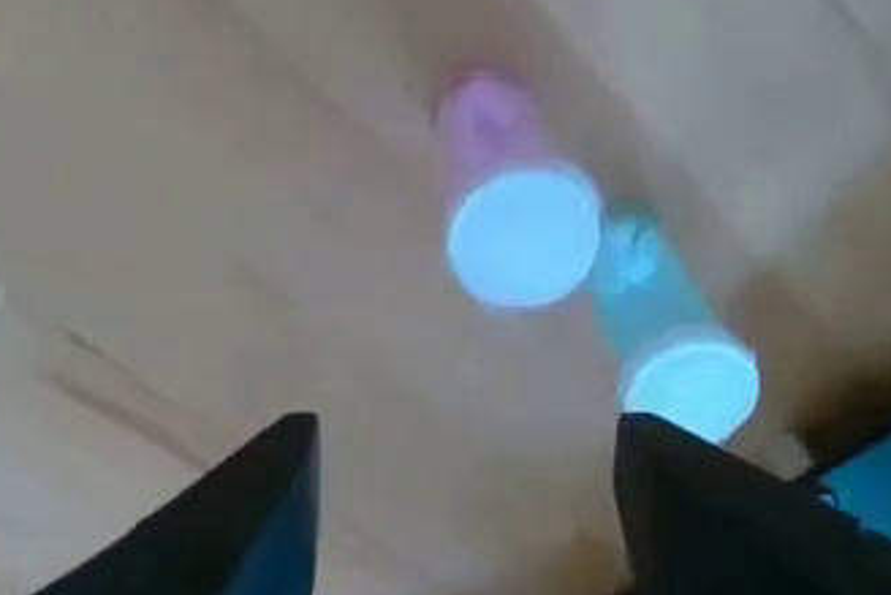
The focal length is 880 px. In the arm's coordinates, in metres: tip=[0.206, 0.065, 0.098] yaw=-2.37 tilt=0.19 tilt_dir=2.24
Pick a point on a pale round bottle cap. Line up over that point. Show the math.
Pale round bottle cap: at (525, 221)
Going straight down, the gripper lands at: (462, 240)
Offset right in the image: about 0.011 m
Offset up in the image: about 0.003 m
Image right, in the arm's axes = (cos(yaw), sin(yaw)) = (cos(-2.37), sin(-2.37)) = (-0.717, -0.697)
Image up, in the arm's axes = (-sin(yaw), cos(yaw)) = (0.697, -0.717)
Move = offset right * image right + offset up * image up = 0.011 * (-0.717, -0.697) + 0.003 * (0.697, -0.717) = (-0.006, -0.010) m
Target = tip + move = (0.206, 0.065) + (-0.006, -0.010) = (0.200, 0.055) m
Distance to move = sqrt((-0.006)^2 + (-0.010)^2) = 0.012 m
Lined up already (within 0.02 m)? 0.012 < 0.02, so yes
